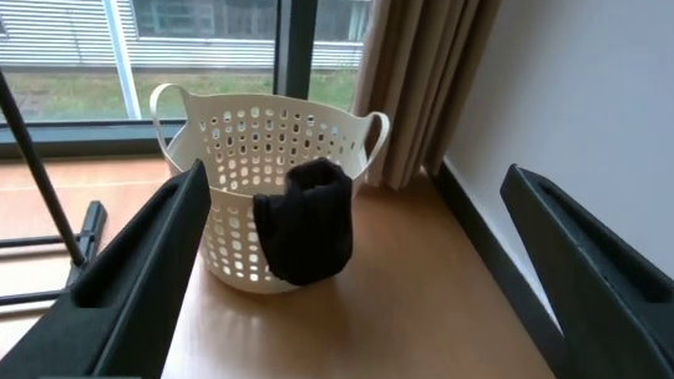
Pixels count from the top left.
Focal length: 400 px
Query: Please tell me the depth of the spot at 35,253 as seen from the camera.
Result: 35.8 inches.
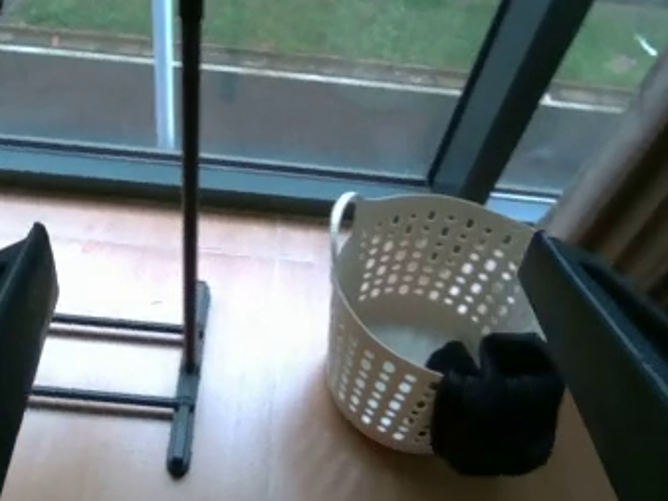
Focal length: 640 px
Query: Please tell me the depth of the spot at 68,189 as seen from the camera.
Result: 56.8 inches.
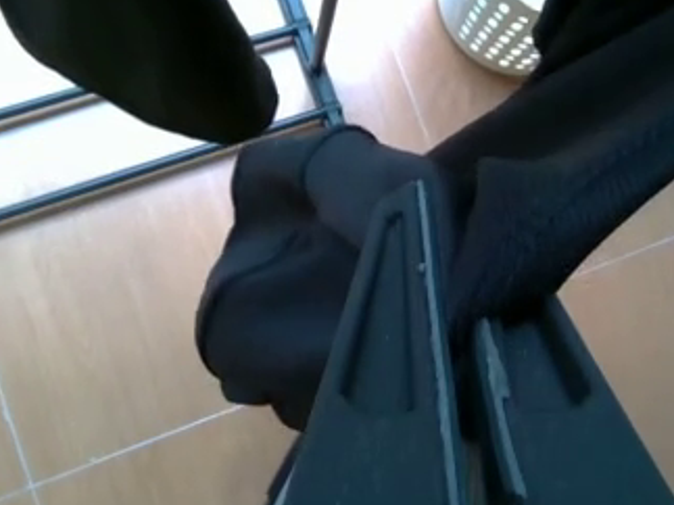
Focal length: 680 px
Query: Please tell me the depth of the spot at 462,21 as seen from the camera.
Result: 46.3 inches.
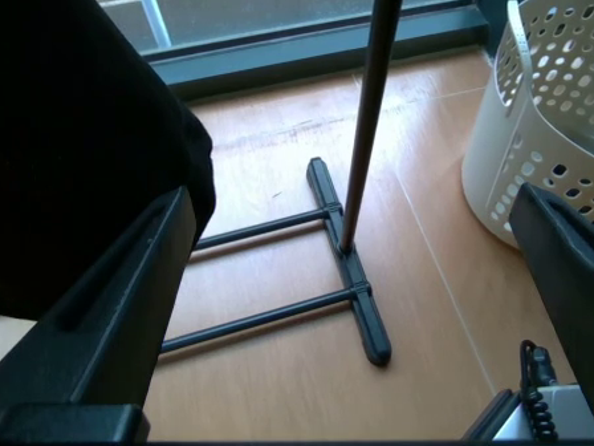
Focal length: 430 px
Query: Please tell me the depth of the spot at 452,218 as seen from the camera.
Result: 33.2 inches.
